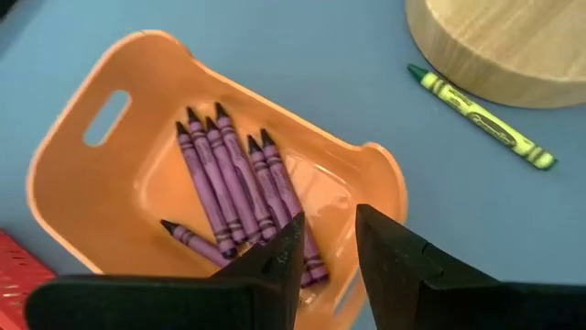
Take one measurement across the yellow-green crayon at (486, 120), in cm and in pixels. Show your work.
Real size ≈ 9.2 cm
Edge pixels: (408, 66), (551, 166)
Size in the image = √((551 - 408)² + (166 - 66)²) = 174 px
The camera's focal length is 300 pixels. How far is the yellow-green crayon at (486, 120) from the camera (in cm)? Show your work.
Depth = focal length × real size / size in the image = 300 × 9.2 / 174 = 15.9 cm
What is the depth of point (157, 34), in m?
0.146
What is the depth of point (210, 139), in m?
0.178
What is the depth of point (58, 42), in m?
0.225
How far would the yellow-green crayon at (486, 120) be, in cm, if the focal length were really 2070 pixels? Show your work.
Depth = focal length × real size / size in the image = 2070 × 9.2 / 174 = 109.4 cm
